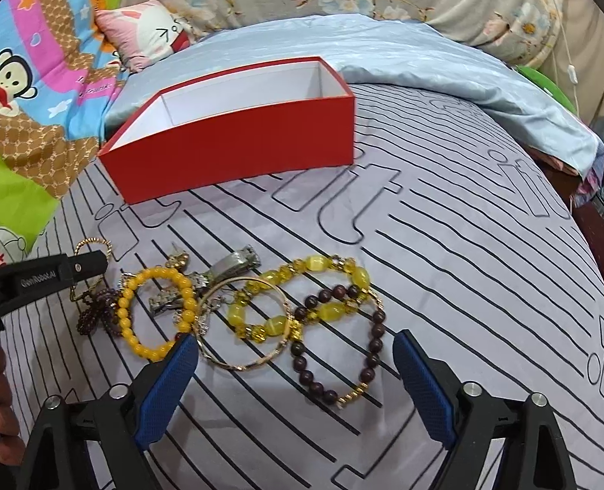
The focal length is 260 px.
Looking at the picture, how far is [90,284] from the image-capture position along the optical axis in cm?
17.5

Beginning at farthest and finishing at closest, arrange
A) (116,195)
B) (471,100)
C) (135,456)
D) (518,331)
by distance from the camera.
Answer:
(471,100) > (116,195) > (518,331) > (135,456)

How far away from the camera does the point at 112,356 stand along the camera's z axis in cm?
13.7

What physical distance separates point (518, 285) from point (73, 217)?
0.45 meters

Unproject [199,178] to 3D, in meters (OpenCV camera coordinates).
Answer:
(-0.091, -0.061, 0.222)

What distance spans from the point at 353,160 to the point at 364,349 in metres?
0.17

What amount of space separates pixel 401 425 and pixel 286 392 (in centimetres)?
6.4

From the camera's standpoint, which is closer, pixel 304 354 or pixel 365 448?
pixel 365 448

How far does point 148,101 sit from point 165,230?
21.2 cm

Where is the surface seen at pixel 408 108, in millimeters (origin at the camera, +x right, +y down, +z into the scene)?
(143, -186, 304)

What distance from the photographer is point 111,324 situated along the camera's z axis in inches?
5.80

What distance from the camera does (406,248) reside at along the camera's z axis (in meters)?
0.17

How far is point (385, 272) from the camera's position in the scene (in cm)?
16.2

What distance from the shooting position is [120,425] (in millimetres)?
48

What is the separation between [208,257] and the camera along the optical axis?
0.594 ft

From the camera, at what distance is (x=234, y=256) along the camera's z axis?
166 mm

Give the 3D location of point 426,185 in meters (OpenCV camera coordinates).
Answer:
(0.106, -0.052, 0.206)

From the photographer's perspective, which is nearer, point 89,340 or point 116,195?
point 89,340

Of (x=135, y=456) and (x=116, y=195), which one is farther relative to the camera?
(x=116, y=195)

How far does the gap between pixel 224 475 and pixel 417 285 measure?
15.6 cm

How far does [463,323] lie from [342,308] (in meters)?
0.08

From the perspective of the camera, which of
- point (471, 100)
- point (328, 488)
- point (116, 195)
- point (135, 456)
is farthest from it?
point (471, 100)

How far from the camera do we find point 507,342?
12.0 cm
